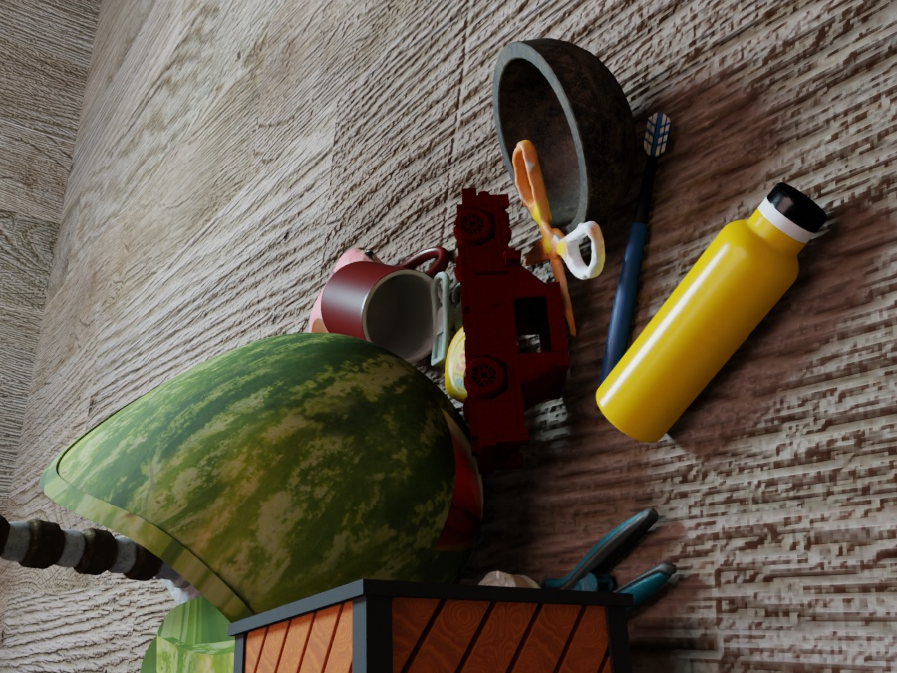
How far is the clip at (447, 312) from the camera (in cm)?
68.1
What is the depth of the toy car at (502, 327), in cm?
56.7
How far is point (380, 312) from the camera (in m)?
0.693
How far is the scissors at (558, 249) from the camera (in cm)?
55.5
